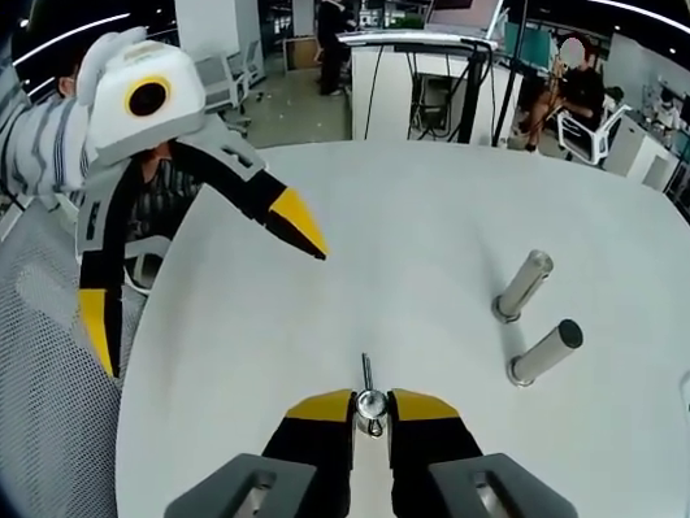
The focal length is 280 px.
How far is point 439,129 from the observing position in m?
2.108

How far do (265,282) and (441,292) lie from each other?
145 mm

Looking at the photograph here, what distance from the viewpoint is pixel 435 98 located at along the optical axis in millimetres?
2069

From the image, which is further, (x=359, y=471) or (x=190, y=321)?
(x=190, y=321)

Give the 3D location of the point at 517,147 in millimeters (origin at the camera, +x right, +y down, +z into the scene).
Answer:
(1307, -876, 1686)

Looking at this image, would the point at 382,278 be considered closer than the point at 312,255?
No

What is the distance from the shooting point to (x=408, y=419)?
81 millimetres

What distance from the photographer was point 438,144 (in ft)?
1.269

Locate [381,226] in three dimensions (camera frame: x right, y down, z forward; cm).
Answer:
(3.5, -3.1, 26.4)

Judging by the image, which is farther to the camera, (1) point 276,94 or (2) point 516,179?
(1) point 276,94

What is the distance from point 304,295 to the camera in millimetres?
216

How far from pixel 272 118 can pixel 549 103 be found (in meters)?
2.596

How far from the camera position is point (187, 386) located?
164 mm

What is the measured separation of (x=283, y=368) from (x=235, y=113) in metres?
3.006

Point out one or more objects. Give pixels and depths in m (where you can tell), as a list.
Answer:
- cotter pin [365, 373]: 0.169 m
- seated person [575, 94]

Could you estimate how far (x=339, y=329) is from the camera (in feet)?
0.639

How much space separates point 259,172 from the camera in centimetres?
16.6

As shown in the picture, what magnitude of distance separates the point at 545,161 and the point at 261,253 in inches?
18.83
